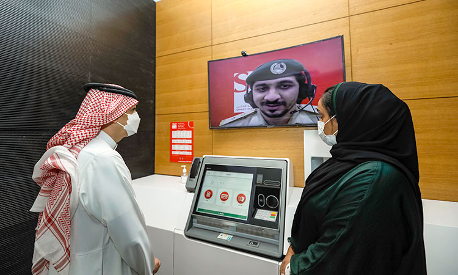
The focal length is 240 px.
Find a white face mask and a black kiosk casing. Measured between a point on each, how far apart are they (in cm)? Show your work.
White face mask: at (327, 137), depth ≈ 93.9 cm
Black kiosk casing: at (242, 203), depth ≈ 116.1 cm
Difference in the image plane ≈ 46.0 cm
Depth difference = 116.1 − 93.9 = 22.2 cm
Distance = √(difference in the image plane² + depth difference²) = √(46.0² + 22.2²) = 51.1 cm
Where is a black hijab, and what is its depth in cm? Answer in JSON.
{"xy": [366, 139], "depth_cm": 75.6}
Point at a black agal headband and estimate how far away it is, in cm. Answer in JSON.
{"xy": [110, 89], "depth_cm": 106.6}
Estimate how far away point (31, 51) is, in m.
1.18
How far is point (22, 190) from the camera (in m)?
1.15
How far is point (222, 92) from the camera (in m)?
1.61
